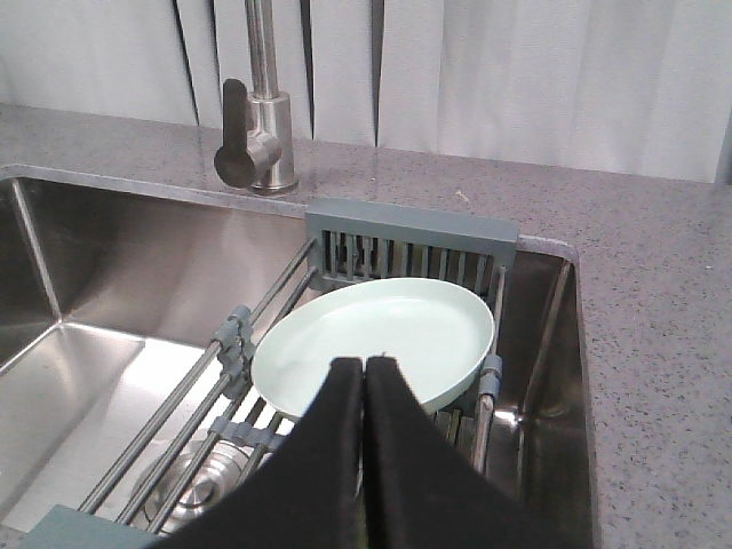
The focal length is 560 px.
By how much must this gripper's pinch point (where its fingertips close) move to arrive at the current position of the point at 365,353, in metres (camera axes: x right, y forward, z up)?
(0.001, 0.324, -0.048)

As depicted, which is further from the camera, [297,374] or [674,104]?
[674,104]

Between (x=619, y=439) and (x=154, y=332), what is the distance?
1.735 feet

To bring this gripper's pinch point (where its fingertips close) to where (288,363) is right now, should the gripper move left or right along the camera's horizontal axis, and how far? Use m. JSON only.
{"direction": "left", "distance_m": 0.059}

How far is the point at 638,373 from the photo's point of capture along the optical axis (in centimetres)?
34.4

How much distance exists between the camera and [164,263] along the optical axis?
0.626 meters

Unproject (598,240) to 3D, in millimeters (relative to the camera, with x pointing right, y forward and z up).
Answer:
(201, 490, 11)

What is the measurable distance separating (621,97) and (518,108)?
0.101 meters

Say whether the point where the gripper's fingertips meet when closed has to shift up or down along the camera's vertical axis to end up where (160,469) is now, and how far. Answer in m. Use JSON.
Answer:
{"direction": "down", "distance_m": 0.088}

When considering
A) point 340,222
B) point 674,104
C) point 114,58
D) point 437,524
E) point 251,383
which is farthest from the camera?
point 114,58

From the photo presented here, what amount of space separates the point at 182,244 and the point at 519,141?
15.19 inches

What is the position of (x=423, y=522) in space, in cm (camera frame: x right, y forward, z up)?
(0.7, 6.3, -3.0)

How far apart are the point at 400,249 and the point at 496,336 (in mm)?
150

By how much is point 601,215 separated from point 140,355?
0.509 meters

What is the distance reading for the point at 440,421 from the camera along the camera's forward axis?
0.395 meters

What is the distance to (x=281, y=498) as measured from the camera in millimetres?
68

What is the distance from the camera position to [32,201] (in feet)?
2.089

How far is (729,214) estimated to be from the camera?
0.533 m

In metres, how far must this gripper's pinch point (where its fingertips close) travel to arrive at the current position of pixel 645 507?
0.214

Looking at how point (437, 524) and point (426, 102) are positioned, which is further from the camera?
point (426, 102)

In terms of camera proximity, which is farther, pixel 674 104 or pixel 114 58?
pixel 114 58

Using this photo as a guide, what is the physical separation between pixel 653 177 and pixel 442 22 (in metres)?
0.278

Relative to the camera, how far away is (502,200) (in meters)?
0.558

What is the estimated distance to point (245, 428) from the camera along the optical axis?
398mm

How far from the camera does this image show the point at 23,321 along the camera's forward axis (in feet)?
2.170

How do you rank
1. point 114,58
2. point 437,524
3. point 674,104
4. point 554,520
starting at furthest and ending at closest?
point 114,58 → point 674,104 → point 554,520 → point 437,524

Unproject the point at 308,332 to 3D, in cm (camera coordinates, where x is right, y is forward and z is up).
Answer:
(-4.7, 48.0, -6.6)
